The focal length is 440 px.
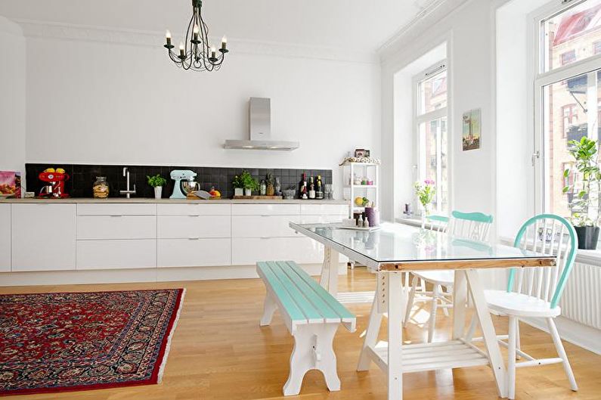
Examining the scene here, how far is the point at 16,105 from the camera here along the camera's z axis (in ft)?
15.7

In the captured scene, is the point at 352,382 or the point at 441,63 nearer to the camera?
the point at 352,382

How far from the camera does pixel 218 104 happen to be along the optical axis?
5.32 m

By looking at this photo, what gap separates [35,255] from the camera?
14.4 feet

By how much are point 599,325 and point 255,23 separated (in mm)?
4072

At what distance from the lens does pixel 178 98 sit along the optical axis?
5219mm

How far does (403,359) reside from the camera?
2.14 metres

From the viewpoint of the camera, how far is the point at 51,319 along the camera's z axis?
10.7 ft

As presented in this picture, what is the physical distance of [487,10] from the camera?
3.69 meters

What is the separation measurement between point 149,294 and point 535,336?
3.17m

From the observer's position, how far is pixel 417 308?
3693mm

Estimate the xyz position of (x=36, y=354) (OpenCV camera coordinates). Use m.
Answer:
(-1.57, 0.92, 2.61)

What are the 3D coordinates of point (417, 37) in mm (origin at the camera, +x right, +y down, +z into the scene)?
(1293, -1793, 4848)

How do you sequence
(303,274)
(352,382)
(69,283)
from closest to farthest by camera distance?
(352,382)
(303,274)
(69,283)

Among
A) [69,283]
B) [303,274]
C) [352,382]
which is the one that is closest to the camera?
[352,382]

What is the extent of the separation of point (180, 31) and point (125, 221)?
220cm

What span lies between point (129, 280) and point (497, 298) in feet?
12.2

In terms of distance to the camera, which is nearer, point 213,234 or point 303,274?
point 303,274

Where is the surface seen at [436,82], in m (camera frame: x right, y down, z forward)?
(1.58, -1.37, 5.11)

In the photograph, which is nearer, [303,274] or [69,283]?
[303,274]

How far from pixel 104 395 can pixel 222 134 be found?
3.66 meters

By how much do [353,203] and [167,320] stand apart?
2852 millimetres

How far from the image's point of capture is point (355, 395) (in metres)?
2.14
